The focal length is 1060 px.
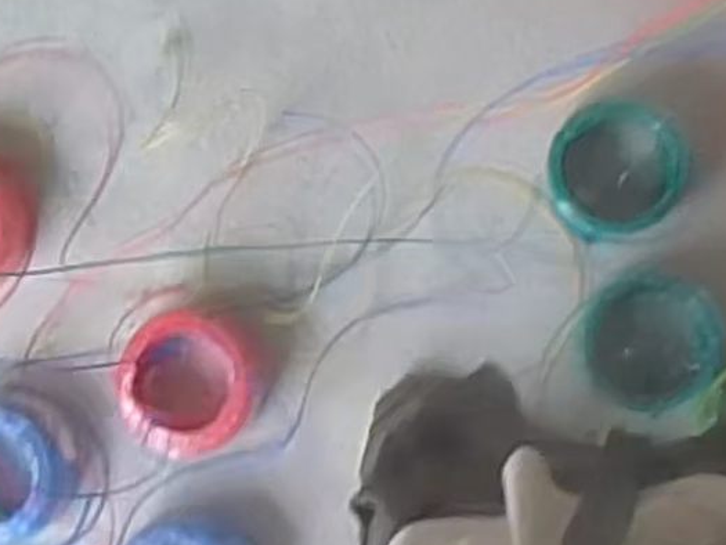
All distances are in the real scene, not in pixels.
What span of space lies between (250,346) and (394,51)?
456mm

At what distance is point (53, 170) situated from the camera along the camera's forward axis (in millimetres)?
1527

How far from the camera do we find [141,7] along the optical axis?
152.7 centimetres

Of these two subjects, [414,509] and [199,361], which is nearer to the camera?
[414,509]

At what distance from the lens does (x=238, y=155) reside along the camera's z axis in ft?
4.889

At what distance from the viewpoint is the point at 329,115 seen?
1478mm

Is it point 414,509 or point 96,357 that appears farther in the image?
point 96,357

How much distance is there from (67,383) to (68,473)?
12.9 cm

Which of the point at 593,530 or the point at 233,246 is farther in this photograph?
the point at 233,246

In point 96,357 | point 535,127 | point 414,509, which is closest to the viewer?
point 414,509

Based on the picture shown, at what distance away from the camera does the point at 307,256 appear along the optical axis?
57.14 inches

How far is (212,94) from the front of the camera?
58.89 inches

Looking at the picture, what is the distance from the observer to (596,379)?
1.396m

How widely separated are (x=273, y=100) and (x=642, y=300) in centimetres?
57.0

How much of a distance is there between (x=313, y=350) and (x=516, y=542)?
2.928 feet

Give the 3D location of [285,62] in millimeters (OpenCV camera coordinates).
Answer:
(-109, -295, 1482)

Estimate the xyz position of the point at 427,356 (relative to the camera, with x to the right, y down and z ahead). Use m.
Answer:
(0.086, 0.111, 1.418)

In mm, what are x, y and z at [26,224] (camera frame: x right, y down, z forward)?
(-487, -69, 1525)

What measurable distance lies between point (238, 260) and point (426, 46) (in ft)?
1.312

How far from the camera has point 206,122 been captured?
150.1 centimetres

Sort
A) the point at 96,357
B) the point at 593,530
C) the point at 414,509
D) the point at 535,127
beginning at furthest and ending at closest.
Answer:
the point at 96,357
the point at 535,127
the point at 414,509
the point at 593,530

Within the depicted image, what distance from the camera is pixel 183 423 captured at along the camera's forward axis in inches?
55.38

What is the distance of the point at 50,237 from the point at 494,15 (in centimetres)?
70.9
